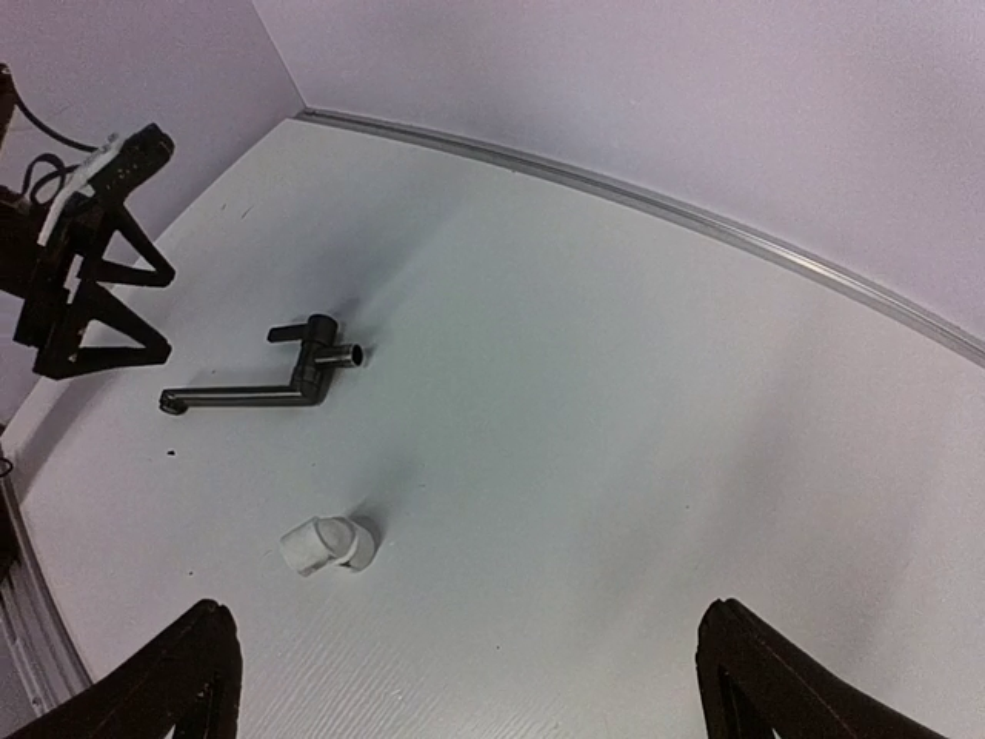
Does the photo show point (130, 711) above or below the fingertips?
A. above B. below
B
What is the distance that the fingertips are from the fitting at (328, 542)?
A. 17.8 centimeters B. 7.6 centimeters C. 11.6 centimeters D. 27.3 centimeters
D
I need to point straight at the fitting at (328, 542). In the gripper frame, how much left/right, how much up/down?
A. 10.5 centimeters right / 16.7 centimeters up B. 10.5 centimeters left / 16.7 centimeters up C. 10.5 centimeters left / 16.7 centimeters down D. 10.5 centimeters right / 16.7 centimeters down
C
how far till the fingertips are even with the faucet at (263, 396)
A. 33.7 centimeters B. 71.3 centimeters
A
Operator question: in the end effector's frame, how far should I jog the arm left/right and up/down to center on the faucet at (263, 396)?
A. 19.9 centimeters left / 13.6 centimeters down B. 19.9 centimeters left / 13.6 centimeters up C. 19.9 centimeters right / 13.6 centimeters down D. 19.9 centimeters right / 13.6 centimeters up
A
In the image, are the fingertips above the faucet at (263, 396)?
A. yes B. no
B
